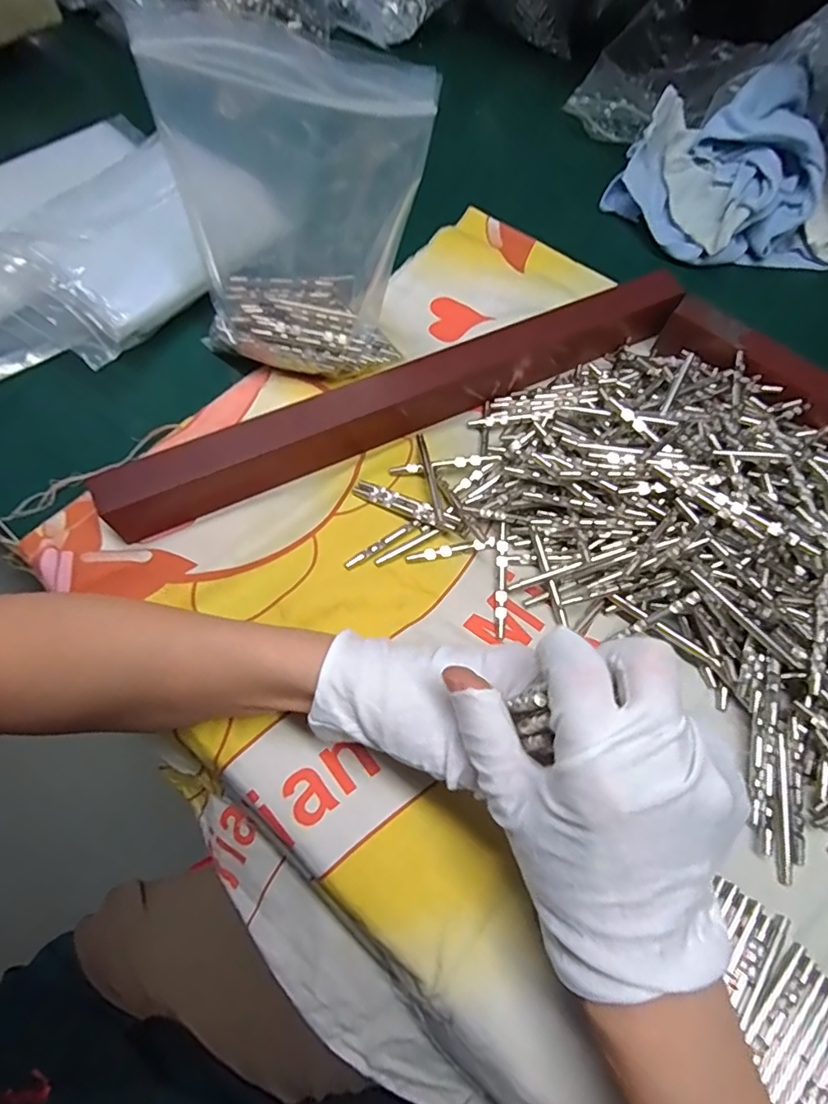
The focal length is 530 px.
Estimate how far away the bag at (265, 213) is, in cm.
30.6
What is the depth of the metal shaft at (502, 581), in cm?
31.1
